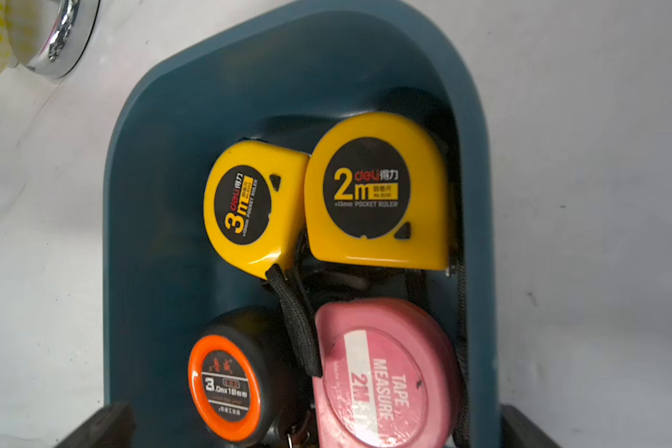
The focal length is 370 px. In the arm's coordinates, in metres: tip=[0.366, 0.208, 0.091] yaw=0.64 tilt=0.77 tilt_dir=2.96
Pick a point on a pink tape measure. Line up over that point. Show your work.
Pink tape measure: at (388, 386)
Spot straight below the gripper: (376, 375)
Offset right in the picture ≈ 0.004 m
Offset up in the picture ≈ -0.003 m
Picture right, in the arm's axes = (cos(yaw), sin(yaw)) = (cos(0.64), sin(0.64)) = (0.802, 0.597)
Picture up, in the arm's axes = (-sin(yaw), cos(yaw)) = (-0.597, 0.802)
Move = offset right × picture right + offset up × picture up = 0.004 × (0.802, 0.597) + (-0.003) × (-0.597, 0.802) = (0.005, 0.000) m
New position = tip + move = (0.366, 0.208) + (0.005, 0.000) = (0.371, 0.208) m
Distance to move = √(0.005² + 0.000²) = 0.005 m
Lined up before moving (within 0.02 m)? 0.005 < 0.02, so yes
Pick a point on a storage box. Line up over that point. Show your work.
Storage box: at (150, 228)
Spot straight below the gripper: (376, 375)
Offset right in the picture ≈ -0.112 m
Offset up in the picture ≈ 0.050 m
Picture right, in the arm's axes = (cos(yaw), sin(yaw)) = (cos(0.64), sin(0.64)) = (0.802, 0.597)
Picture up, in the arm's axes = (-sin(yaw), cos(yaw)) = (-0.597, 0.802)
Move = offset right × picture right + offset up × picture up = -0.112 × (0.802, 0.597) + 0.050 × (-0.597, 0.802) = (-0.120, -0.027) m
New position = tip + move = (0.366, 0.208) + (-0.120, -0.027) = (0.246, 0.181) m
Distance to move = √((-0.120)² + (-0.027)²) = 0.123 m
Lined up before moving (within 0.02 m)? 0.123 ≥ 0.02, so no
